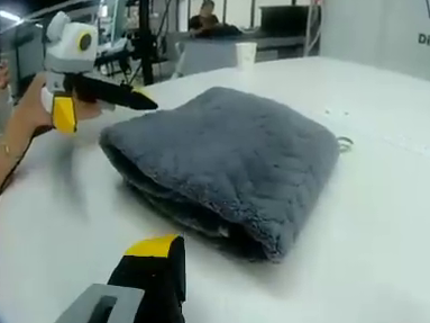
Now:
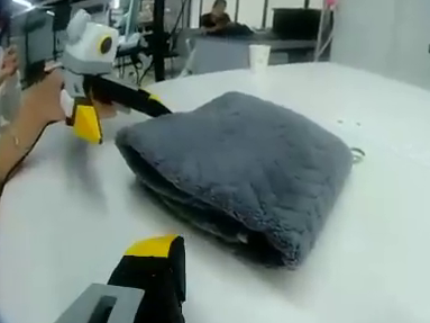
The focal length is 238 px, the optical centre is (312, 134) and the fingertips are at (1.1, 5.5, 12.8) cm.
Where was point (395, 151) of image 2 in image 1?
[385, 138]
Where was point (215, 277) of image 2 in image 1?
[199, 273]
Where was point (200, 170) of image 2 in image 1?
[177, 163]
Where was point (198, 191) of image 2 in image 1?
[174, 184]
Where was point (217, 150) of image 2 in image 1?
[197, 144]
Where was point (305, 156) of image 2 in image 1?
[286, 145]
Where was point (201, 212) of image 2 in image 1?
[181, 206]
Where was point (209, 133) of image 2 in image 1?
[190, 128]
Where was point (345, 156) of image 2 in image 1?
[331, 145]
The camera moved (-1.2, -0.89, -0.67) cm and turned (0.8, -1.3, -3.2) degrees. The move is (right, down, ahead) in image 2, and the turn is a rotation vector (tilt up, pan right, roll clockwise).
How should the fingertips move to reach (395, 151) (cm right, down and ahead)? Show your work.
In image 1: (385, 138)
Lens distortion: small
Corrected for the turn = (385, 138) rotated by (-0.8, 1.3, 3.2) degrees = (391, 146)
Parallax in y = 146 − 151 = -5 px, too small to triangulate
Estimated depth ≈ 34.9 cm
Right of the camera ≈ 12.7 cm
Down from the camera ≈ 2.6 cm
From the fingertips = (right, down, depth) − fingertips = (12.7, 2.6, 34.9) − (1.1, 5.5, 12.8) = (11.6, -2.9, 22.1) cm
Between the fingers? no
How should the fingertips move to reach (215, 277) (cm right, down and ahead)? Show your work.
In image 1: (199, 273)
Lens distortion: too large to triangulate
Estimated depth ≈ 13.6 cm
Right of the camera ≈ -6.9 cm
Down from the camera ≈ 10.1 cm
From the fingertips = (right, down, depth) − fingertips = (-6.9, 10.1, 13.6) − (1.1, 5.5, 12.8) = (-8.0, 4.6, 0.8) cm
Between the fingers? no
